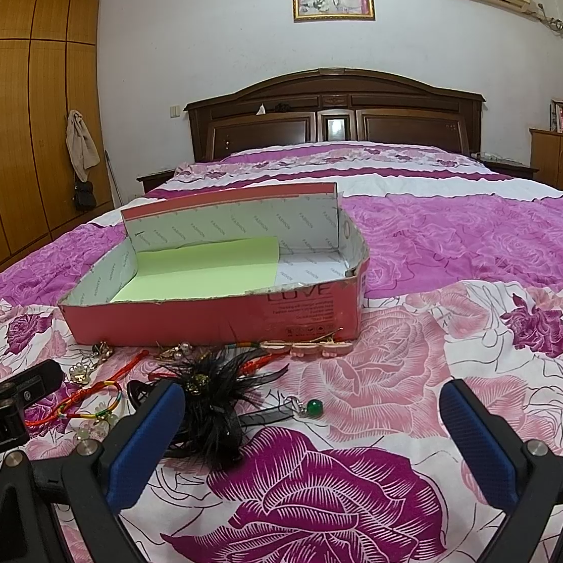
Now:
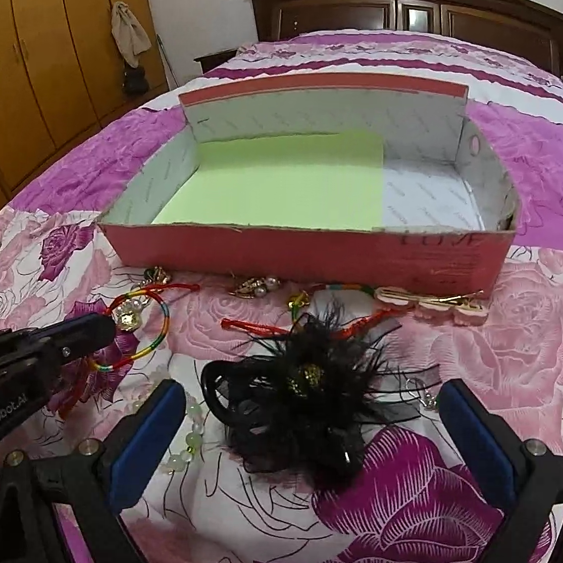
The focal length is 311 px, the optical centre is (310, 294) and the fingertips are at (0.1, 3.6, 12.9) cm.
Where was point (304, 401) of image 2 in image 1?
[192, 397]
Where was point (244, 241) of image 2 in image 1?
[162, 312]
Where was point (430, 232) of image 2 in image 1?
[286, 288]
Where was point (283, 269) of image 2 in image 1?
[192, 336]
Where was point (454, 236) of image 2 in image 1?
[305, 289]
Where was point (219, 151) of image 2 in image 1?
[152, 259]
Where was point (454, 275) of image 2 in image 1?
[319, 323]
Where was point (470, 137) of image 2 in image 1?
[344, 223]
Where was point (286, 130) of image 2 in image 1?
[203, 240]
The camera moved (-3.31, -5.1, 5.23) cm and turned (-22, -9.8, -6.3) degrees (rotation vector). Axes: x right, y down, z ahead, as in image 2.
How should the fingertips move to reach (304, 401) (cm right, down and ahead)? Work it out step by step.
In image 1: (192, 397)
Lens distortion: significant, but it mostly cancels in the depth
Corrected for the turn = (192, 397) rotated by (22, 9.8, 6.3) degrees = (250, 263)
Shift in y = 263 - 401 = -138 px
Pixels from centre = 263 - 294 = -31 px
Depth = (focal length × move down - pixels from centre × move ahead) / shift = (311 × (-5.1) - (-31) × 5.23) / (-138) = (-1586.1 - (-162.13)) / (-138) = -1423.97 / (-138) = 10.3 cm
Right of the camera = (x - centre x) × depth / focal length = (304 - 310) × 10.3 / 311 = -0.2 cm
Down from the camera = (y - centre y) × depth / focal length = (401 - 294) × 10.3 / 311 = 3.5 cm
From the fingertips = (right, down, depth) - fingertips = (-0.2, 3.5, 10.3) - (0.1, 3.6, 12.9) = (-0.3, -0.1, -2.6) cm
Is that point where the fingertips would close? yes
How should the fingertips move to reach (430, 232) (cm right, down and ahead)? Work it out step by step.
In image 1: (286, 288)
Lens distortion: too large to triangulate
Depth ≈ 13.7 cm
Right of the camera ≈ 5.7 cm
Down from the camera ≈ -3.0 cm
From the fingertips = (right, down, depth) - fingertips = (5.7, -3.0, 13.7) - (0.1, 3.6, 12.9) = (5.6, -6.6, 0.8) cm
Is that point where the fingertips would close? no
